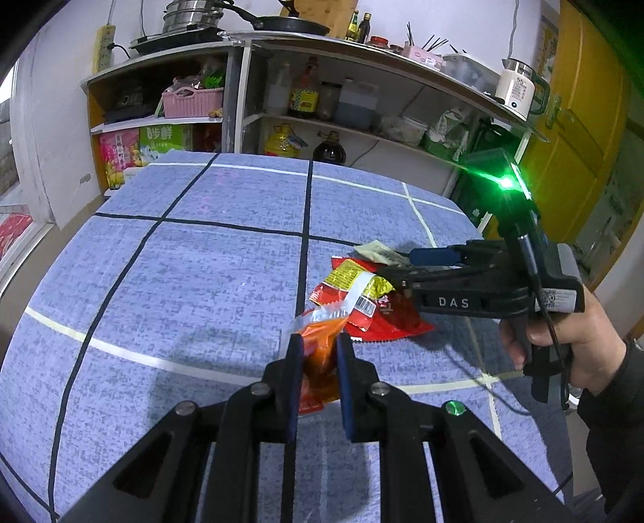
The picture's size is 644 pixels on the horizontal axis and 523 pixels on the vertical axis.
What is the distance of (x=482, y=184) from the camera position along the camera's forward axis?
114mm

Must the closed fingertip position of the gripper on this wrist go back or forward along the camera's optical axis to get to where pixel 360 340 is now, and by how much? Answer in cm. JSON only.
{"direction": "forward", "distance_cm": 4.5}

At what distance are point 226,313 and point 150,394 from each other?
82 millimetres

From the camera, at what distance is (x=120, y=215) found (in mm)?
220

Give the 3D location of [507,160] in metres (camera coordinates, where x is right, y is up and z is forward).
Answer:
(0.106, 0.065, 0.098)

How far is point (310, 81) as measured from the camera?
766 mm

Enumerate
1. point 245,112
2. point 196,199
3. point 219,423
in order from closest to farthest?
point 219,423 < point 196,199 < point 245,112

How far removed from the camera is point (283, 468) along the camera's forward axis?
108 mm

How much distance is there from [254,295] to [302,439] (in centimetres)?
11.2

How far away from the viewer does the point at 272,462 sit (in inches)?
4.29

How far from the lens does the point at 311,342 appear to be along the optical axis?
0.397ft

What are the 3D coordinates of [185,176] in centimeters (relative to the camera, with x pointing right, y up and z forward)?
(-19.4, 14.6, 30.3)

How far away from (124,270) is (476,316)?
0.914 feet

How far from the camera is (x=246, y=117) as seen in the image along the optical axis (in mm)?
733

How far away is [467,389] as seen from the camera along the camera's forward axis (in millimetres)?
161

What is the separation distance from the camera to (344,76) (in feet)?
2.622

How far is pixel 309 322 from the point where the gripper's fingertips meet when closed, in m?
0.011

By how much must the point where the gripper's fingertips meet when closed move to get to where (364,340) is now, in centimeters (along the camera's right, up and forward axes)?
(3.4, -1.3, 4.6)

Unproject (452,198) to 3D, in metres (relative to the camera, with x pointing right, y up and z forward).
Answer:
(0.719, 0.416, 1.148)

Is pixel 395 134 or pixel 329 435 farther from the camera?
pixel 395 134

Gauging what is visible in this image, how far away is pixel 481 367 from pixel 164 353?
0.257m

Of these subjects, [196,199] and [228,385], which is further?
[196,199]

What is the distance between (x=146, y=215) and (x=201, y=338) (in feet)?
0.587

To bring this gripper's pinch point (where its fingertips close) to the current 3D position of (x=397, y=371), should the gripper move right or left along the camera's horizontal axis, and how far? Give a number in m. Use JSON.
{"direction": "right", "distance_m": 0.058}

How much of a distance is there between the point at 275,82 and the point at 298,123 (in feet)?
0.794

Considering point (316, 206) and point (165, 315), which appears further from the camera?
point (316, 206)

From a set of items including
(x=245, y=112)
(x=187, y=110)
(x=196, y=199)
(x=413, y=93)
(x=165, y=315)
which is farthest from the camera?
(x=413, y=93)
